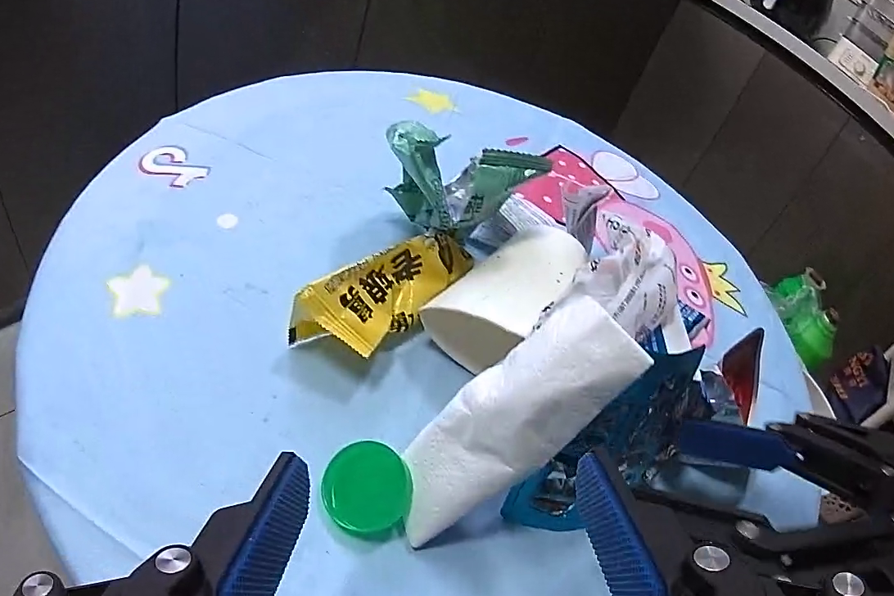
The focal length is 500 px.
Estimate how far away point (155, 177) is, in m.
0.286
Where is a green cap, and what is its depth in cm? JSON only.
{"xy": [367, 487], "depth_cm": 20.0}
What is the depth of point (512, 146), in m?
0.426
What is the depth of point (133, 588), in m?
0.062
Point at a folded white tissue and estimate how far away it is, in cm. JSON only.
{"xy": [526, 403], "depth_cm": 17.0}
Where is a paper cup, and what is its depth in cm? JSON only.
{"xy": [508, 296], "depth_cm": 23.7}
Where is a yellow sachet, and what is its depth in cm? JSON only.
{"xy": [377, 296], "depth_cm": 24.6}
